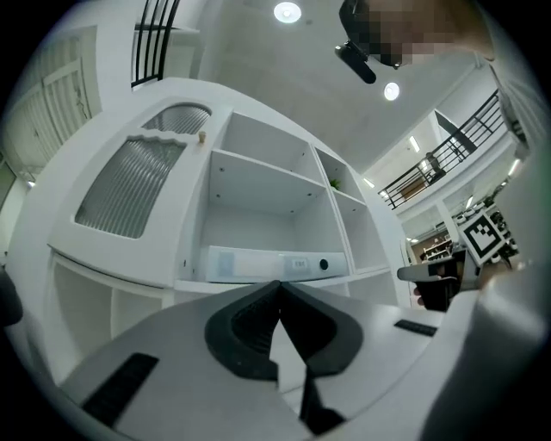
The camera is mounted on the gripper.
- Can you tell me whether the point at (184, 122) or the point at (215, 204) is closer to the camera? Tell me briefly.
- It's the point at (184, 122).
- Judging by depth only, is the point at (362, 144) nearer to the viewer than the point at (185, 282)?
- No
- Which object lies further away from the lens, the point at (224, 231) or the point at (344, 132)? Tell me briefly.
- The point at (344, 132) is further away.
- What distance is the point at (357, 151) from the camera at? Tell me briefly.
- The camera is 344.4 centimetres from the point at (357, 151).
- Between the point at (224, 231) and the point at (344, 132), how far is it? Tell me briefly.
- roughly 434.4 centimetres
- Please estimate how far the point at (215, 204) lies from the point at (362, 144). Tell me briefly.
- My estimate is 455.1 centimetres.
